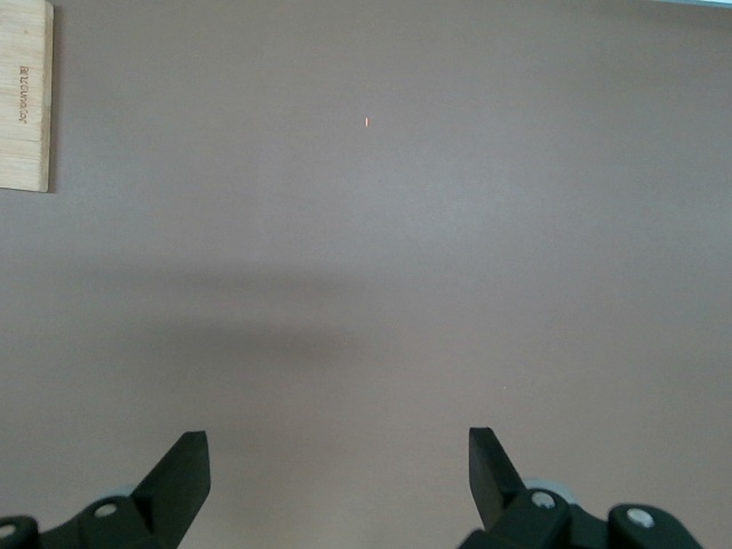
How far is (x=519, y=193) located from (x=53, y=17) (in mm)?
651

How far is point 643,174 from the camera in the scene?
23.62 inches

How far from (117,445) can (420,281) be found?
487 mm

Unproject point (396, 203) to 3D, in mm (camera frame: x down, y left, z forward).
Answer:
(-99, -37, 599)

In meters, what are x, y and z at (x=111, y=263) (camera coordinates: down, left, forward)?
(-0.017, 0.351, 0.599)

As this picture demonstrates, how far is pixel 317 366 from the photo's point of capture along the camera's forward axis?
61.8cm

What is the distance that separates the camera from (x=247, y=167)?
0.591 meters

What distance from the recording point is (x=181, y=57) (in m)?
0.576

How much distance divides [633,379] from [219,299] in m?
0.595

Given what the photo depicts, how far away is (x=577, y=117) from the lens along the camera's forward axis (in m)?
0.591

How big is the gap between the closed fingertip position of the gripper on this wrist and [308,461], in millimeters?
515

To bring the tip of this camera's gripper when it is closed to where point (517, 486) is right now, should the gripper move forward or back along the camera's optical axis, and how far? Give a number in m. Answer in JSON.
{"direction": "back", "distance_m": 0.051}

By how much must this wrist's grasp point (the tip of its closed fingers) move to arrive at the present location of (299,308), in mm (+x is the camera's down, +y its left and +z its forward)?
(-16, 85, 446)

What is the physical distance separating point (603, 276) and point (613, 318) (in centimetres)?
6.2

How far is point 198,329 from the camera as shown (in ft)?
2.001

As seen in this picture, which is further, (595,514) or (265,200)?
(595,514)

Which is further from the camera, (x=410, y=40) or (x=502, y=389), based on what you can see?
(x=502, y=389)

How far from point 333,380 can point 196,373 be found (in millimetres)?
192

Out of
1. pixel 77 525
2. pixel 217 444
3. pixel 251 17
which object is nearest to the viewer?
pixel 77 525

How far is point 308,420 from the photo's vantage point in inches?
24.60

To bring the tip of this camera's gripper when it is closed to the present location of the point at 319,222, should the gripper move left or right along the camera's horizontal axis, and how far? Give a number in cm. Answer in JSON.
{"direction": "left", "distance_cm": 5.6}

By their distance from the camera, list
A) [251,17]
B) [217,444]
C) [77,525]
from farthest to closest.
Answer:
1. [217,444]
2. [251,17]
3. [77,525]

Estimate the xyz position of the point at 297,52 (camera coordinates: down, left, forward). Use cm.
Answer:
(-29.5, 9.3, 57.8)

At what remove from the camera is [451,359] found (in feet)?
2.034

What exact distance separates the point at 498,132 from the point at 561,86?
103 mm

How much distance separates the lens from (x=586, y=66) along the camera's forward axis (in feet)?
1.921

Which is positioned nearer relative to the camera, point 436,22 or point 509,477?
point 509,477
